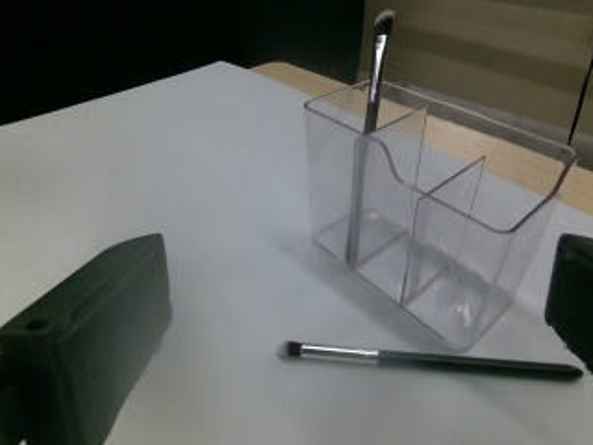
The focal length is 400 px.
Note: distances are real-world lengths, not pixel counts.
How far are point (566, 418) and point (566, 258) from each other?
0.489 ft

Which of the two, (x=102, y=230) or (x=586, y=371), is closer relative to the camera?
(x=586, y=371)

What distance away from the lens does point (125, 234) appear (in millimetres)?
304

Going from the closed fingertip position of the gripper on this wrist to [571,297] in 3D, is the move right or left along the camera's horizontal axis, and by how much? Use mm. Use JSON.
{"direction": "right", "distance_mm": 41}

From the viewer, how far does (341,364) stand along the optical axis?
21.2cm

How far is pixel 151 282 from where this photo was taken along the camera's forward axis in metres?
0.082

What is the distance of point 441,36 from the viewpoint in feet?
4.513

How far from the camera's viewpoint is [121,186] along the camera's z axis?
353 mm

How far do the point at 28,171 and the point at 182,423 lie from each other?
0.301 meters

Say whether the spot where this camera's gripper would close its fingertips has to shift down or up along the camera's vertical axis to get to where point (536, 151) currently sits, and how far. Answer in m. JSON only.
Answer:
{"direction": "up", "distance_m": 0.040}

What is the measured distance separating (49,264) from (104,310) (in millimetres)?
258

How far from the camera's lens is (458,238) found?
174 millimetres

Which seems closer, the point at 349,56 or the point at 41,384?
the point at 41,384

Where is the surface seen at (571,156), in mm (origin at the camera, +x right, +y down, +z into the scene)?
(122, -29, 169)

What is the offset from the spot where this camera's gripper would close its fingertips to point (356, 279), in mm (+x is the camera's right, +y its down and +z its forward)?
(23, 30, 145)

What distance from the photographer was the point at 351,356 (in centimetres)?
21.0

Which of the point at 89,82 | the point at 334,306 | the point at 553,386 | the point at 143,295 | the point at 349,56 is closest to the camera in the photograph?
the point at 143,295

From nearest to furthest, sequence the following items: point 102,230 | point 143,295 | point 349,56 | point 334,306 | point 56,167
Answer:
point 143,295
point 334,306
point 102,230
point 56,167
point 349,56

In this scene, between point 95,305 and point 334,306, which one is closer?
point 95,305

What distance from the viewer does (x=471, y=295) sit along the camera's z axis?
18.6 cm

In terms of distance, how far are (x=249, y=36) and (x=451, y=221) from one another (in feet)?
3.071

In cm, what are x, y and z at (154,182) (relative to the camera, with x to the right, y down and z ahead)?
(-12.1, -3.4, 35.5)

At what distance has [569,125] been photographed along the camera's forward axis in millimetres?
1212

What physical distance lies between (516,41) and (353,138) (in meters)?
1.319

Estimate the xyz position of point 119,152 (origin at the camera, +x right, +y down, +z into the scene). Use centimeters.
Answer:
(-17.0, -6.7, 39.8)

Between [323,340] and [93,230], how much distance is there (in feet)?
0.644

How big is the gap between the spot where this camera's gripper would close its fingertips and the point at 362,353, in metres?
0.119
